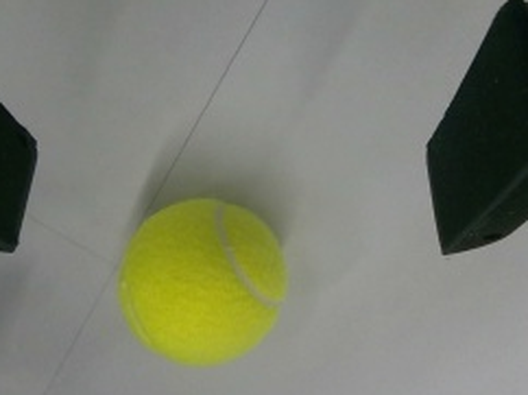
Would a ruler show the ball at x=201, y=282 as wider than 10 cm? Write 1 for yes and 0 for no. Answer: 0
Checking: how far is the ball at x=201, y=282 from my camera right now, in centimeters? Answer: 16.3
